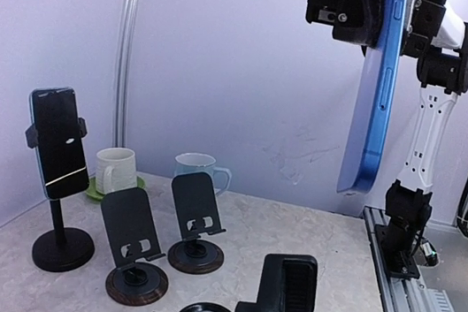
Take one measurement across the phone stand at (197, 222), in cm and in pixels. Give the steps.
Real size ≈ 15.6 cm
Edge pixels: (195, 273), (200, 173)
Size in the image = √((200 - 195)² + (273 - 173)²) = 100 px
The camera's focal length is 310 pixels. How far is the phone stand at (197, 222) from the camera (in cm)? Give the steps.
Distance = focal length · real size / size in the image = 310 · 15.6 / 100 = 48.4 cm
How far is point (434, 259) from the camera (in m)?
0.598
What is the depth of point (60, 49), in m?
0.520
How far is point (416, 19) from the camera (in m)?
0.189
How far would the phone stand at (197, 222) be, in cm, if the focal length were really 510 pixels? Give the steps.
Distance = focal length · real size / size in the image = 510 · 15.6 / 100 = 79.6 cm
